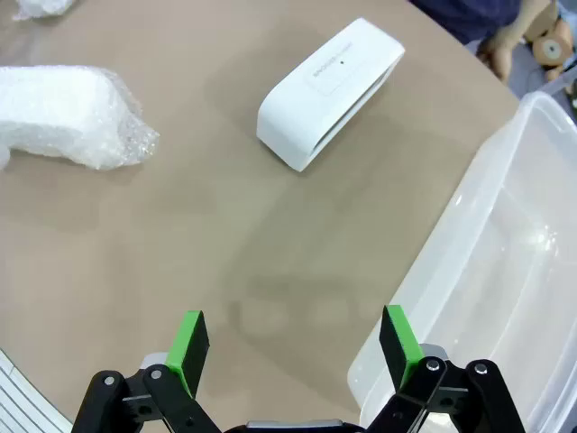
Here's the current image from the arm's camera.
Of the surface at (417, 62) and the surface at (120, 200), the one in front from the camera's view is the surface at (120, 200).
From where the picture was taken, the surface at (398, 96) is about 30.7cm away.
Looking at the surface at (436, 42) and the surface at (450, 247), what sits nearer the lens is the surface at (450, 247).
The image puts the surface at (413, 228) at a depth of 28.9cm.
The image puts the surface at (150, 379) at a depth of 9.2cm.
